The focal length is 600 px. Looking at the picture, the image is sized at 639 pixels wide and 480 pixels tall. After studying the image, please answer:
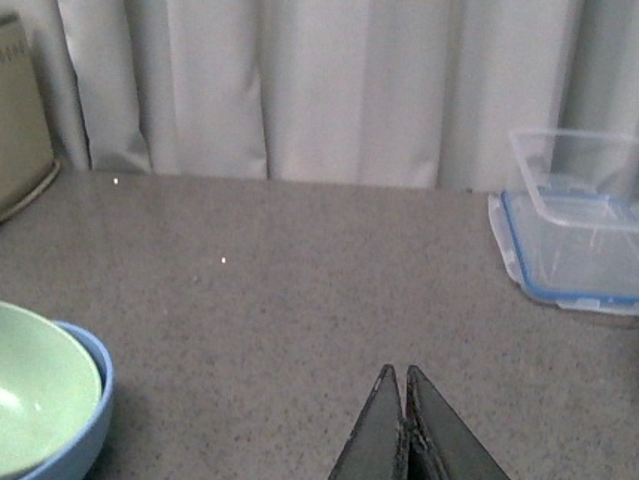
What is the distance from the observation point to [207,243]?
57.0cm

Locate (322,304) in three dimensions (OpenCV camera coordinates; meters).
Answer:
(0.003, 0.052, 0.476)

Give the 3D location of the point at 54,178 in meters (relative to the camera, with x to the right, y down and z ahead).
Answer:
(-0.315, -0.074, 0.713)

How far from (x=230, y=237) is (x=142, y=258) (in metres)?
0.084

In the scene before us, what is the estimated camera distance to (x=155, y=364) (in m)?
0.416

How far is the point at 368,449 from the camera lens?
0.078 meters

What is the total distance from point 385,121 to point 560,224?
0.258m

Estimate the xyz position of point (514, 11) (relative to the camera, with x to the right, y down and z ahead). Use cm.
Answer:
(19.2, -22.5, 57.7)

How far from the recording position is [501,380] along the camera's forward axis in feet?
1.289

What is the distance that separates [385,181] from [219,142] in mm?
193

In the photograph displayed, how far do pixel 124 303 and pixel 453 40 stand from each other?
40.8 centimetres

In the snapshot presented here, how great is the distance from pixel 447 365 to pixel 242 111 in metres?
0.379

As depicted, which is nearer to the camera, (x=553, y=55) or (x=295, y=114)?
(x=553, y=55)

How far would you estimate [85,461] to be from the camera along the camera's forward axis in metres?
0.294

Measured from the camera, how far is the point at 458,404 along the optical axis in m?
0.373

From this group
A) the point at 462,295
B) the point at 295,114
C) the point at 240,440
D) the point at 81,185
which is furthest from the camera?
the point at 81,185

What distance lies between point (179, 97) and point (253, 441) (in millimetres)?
425

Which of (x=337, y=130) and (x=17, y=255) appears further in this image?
(x=337, y=130)

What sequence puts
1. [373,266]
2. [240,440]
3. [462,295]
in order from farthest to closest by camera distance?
[373,266]
[462,295]
[240,440]

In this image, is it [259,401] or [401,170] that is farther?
[401,170]

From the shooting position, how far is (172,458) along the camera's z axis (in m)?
0.342

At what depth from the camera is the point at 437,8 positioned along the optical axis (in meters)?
0.580

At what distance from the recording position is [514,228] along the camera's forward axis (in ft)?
1.813
